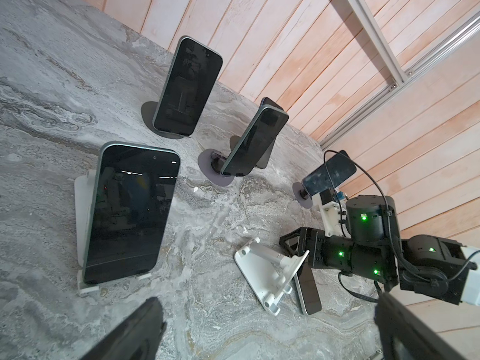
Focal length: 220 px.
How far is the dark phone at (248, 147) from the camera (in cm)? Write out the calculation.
Real size ~ 14.9 cm
Endpoints: (226, 175), (279, 109)
Apparent size = sqrt((279 - 226)**2 + (175 - 109)**2) = 85 px
Depth = focal length * real size / apparent size = 220 * 14.9 / 85 = 38.6 cm
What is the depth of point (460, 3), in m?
0.65
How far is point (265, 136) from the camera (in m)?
0.39
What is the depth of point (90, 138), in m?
0.31
